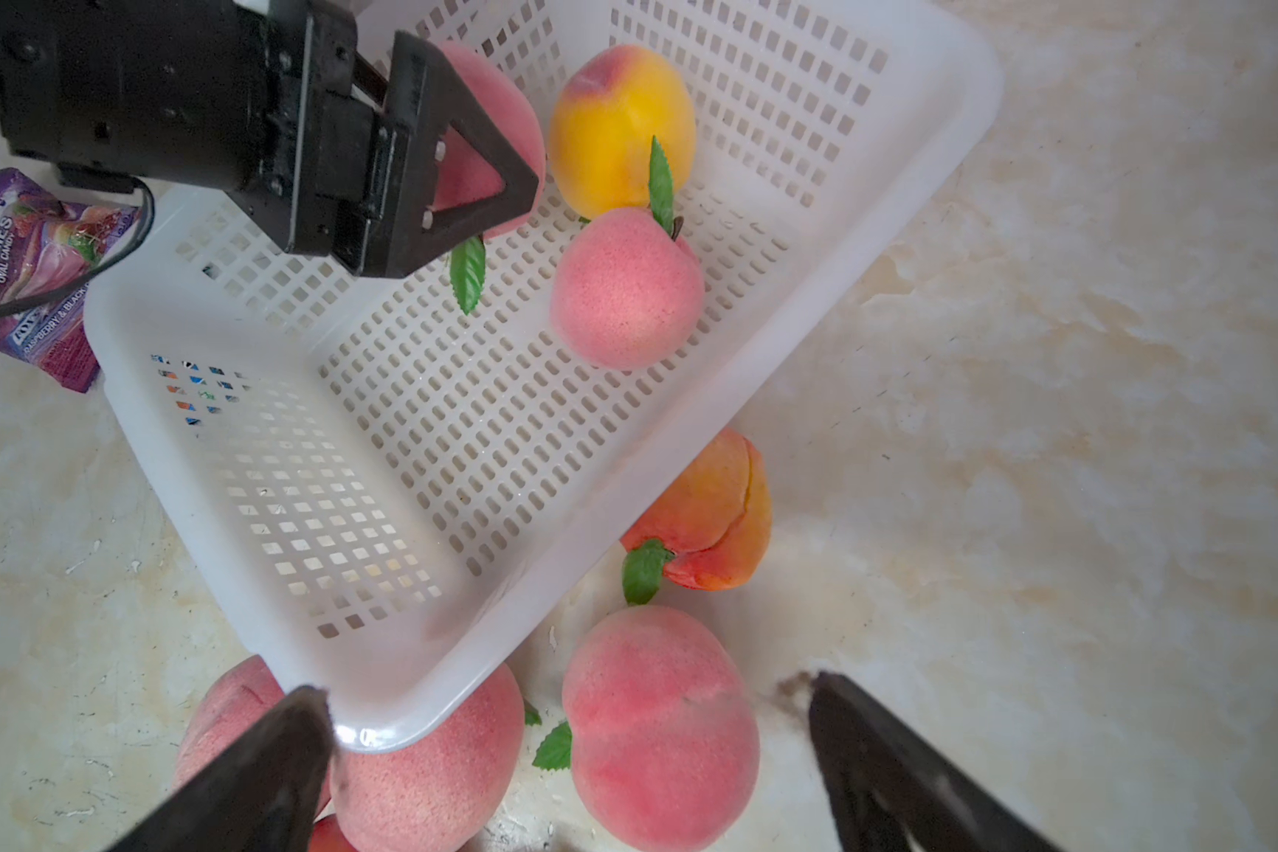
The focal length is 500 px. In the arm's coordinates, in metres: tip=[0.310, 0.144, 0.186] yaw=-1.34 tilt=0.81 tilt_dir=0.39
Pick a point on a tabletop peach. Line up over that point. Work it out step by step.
Tabletop peach: at (658, 729)
Where the gripper would land: (617, 661)
Error right in the image ≈ 0.015 m
Error up in the image ≈ -0.020 m
Image right, in the arm's axes = (cos(yaw), sin(yaw)) = (cos(-1.34), sin(-1.34)) = (0.229, -0.973)
Image up, in the arm's axes = (-sin(yaw), cos(yaw)) = (0.973, 0.229)
Move = error right · image right + error up · image up = 0.015 · (0.229, -0.973) + (-0.020) · (0.973, 0.229) = (-0.016, -0.019) m
New position = tip + move = (0.310, 0.144) + (-0.016, -0.019) = (0.294, 0.125) m
Distance to move = √((-0.016)² + (-0.019)²) = 0.025 m
Lined up before the move (within 0.02 m)? 0.025 ≥ 0.02, so no
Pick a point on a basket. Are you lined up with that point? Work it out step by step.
Basket: at (130, 322)
Where the gripper would land: (617, 661)
Error right in the image ≈ -0.228 m
Error up in the image ≈ 0.138 m
Image right, in the arm's axes = (cos(yaw), sin(yaw)) = (cos(-1.34), sin(-1.34)) = (0.229, -0.973)
Image up, in the arm's axes = (-sin(yaw), cos(yaw)) = (0.973, 0.229)
Move = error right · image right + error up · image up = -0.228 · (0.229, -0.973) + 0.138 · (0.973, 0.229) = (0.082, 0.253) m
New position = tip + move = (0.310, 0.144) + (0.082, 0.253) = (0.392, 0.397) m
Distance to move = √(0.082² + 0.253²) = 0.266 m
Lined up (within 0.02 m)? 0.266 ≥ 0.02, so no
